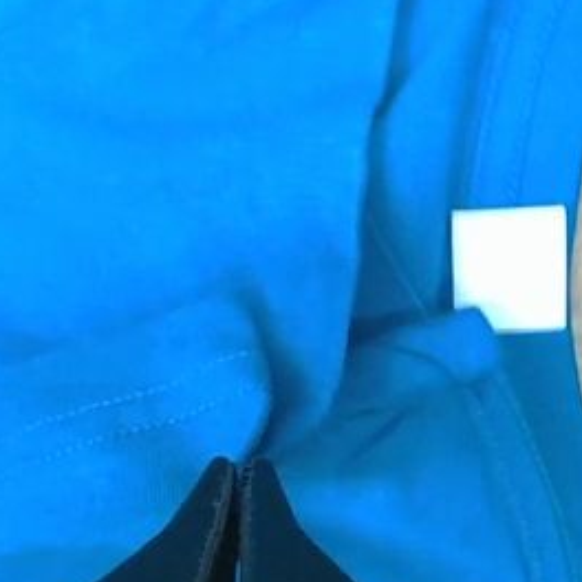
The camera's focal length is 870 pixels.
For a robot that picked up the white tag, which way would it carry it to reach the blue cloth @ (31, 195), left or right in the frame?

left

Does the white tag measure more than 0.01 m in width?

yes

